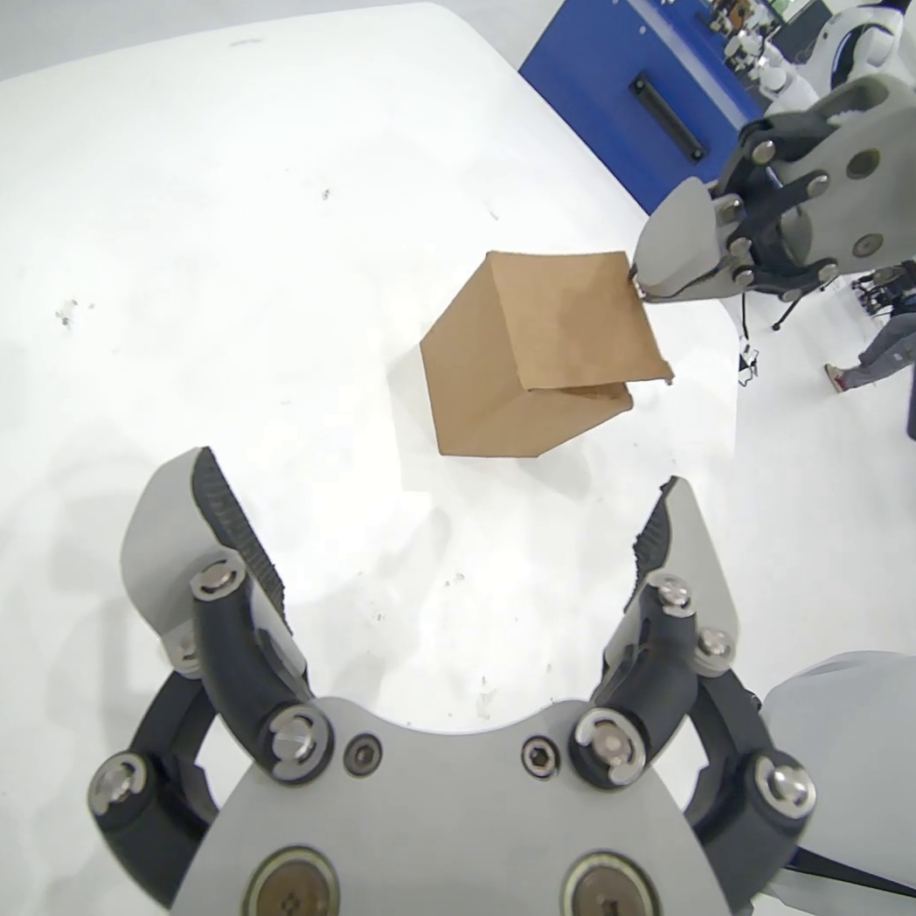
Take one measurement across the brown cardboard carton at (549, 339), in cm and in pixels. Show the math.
Real span ≈ 12.6 cm
Edges: (428, 388), (641, 303)
Span in the image = √((641 − 428)² + (388 − 303)²) = 229 px
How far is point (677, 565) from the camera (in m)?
0.088
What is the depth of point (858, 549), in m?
2.494
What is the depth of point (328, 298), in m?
0.248
